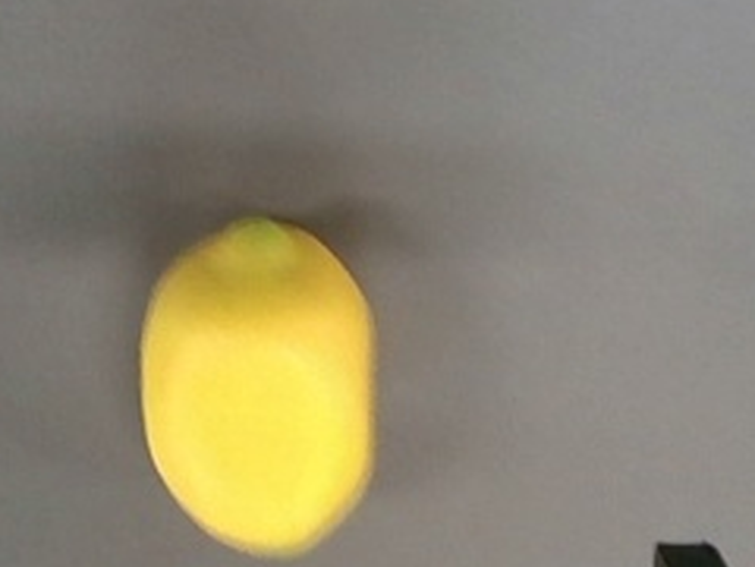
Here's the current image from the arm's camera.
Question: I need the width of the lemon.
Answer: approximately 2.2 inches

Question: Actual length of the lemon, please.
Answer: approximately 3.3 inches

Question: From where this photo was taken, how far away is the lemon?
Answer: approximately 11.4 inches

